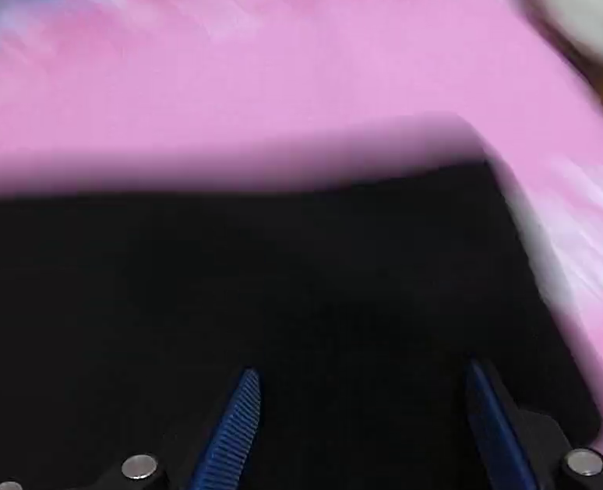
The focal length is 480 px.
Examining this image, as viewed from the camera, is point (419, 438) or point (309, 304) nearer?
point (419, 438)

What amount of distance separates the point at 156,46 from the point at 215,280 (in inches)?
7.19

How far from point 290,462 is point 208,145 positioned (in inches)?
5.52

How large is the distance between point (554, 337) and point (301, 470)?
0.09 m

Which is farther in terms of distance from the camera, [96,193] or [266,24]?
[266,24]

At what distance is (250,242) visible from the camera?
0.548 ft

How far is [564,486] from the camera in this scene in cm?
6.5

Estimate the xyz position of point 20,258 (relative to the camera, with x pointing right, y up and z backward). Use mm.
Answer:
(-121, -5, -181)

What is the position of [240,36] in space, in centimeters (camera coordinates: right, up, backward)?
(-3.8, 12.2, -26.3)

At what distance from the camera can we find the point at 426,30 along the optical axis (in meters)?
0.25

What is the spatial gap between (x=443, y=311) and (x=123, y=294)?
0.11m

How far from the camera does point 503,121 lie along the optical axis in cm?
20.3

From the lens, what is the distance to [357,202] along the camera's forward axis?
174 millimetres

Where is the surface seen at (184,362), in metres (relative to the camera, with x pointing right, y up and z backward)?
(-0.038, -0.037, -0.146)

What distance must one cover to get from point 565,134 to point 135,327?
200 millimetres

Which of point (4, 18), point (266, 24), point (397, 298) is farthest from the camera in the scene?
point (4, 18)

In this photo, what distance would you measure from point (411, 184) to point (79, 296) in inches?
5.21

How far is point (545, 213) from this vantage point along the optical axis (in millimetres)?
170

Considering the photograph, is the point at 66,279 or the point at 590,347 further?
the point at 66,279

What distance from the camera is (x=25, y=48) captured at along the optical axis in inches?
11.94

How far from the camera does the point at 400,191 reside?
0.18 meters

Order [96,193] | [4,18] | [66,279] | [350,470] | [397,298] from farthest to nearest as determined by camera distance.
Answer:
1. [4,18]
2. [96,193]
3. [66,279]
4. [397,298]
5. [350,470]

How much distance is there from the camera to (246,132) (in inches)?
8.35
